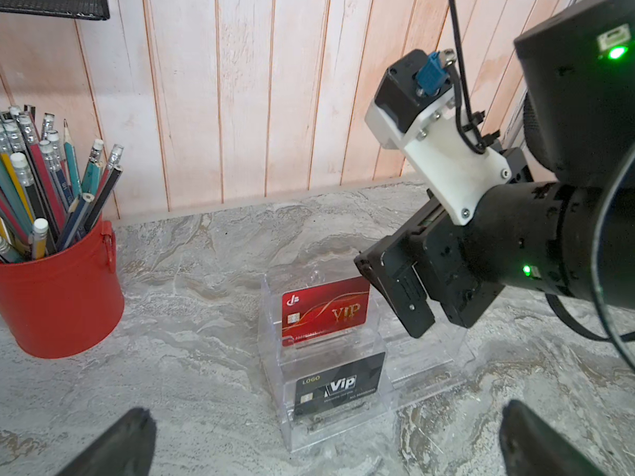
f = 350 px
[request] How far does the camera sit from the red metal pencil cup? Use m.
[reply] 0.277 meters
[request] How far do the fingertips need to slide left or right to match up with the black card at (346, 382)? Use m.
[reply] 0.018 meters to the right
[request] For the next grasp on the red metal pencil cup, shift left or shift right?
[reply] left
[request] Find: distance between gripper tips and the red card at (325, 308). Use m.
[reply] 0.216 meters
